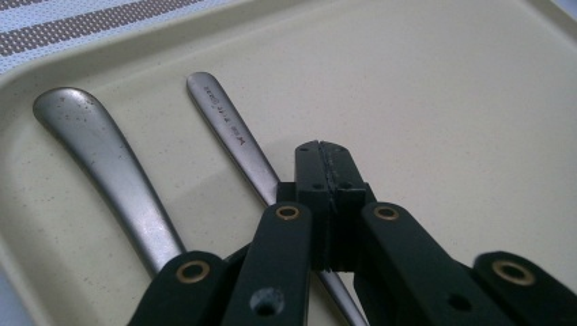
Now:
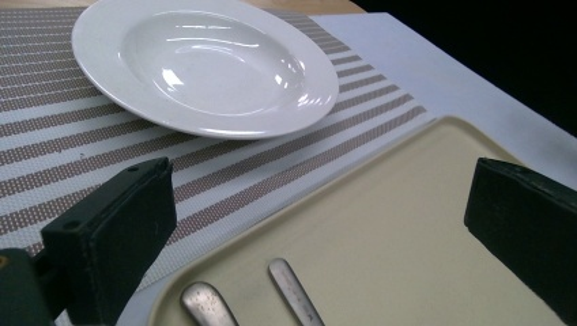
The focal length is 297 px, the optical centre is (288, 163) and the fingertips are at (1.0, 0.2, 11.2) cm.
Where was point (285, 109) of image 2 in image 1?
out of view
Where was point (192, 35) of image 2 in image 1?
out of view
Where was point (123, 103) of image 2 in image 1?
out of view
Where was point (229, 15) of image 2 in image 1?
out of view
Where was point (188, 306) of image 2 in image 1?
[45, 114]
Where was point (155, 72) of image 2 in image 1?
out of view
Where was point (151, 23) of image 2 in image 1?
out of view
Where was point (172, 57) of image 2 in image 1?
out of view
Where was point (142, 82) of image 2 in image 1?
out of view
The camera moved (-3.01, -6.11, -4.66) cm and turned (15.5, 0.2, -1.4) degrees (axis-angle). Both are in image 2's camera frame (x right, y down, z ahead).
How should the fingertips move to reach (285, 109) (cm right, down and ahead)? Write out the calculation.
Same point in image 1: out of view, so can't triangulate
Estimated depth ≈ 24.1 cm
Right of the camera = (x - centre x) * depth / focal length = (285 - 288) * 24.1 / 297 = -0.2 cm
Down from the camera = (y - centre y) * depth / focal length = (109 - 163) * 24.1 / 297 = -4.4 cm
Offset = (right, down, depth) - fingertips = (-0.2, -4.4, 24.1) - (1.0, 0.2, 11.2) = (-1.2, -4.6, 12.9) cm
Between the fingers? no
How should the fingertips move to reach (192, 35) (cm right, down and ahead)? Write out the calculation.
Same point in image 1: out of view, so can't triangulate
Estimated depth ≈ 29.0 cm
Right of the camera ≈ -9.5 cm
Down from the camera ≈ -12.6 cm
Offset = (right, down, depth) - fingertips = (-9.5, -12.6, 29.0) - (1.0, 0.2, 11.2) = (-10.5, -12.8, 17.8) cm
Between the fingers? no
